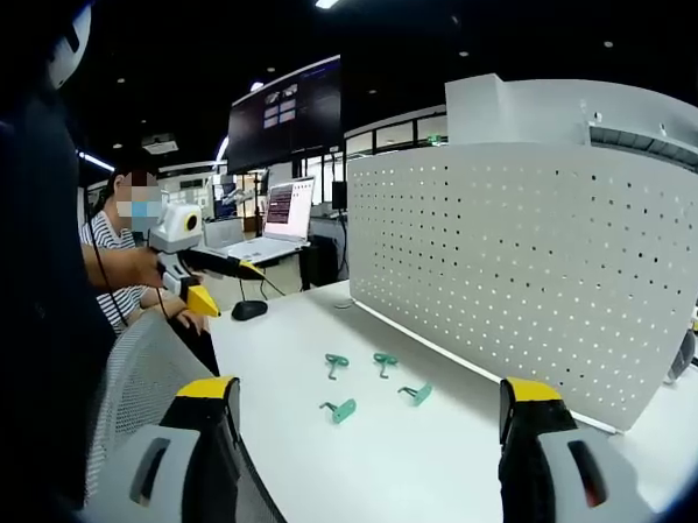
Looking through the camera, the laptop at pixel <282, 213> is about 96.5 centimetres away.
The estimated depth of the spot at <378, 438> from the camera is 25.5 centimetres.
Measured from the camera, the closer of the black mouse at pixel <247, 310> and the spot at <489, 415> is the spot at <489, 415>.
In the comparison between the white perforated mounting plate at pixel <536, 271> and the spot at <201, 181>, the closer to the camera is the white perforated mounting plate at pixel <536, 271>.
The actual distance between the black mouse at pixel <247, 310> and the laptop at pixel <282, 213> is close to 50.1 centimetres.
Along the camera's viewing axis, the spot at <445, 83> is 237.9 centimetres out.
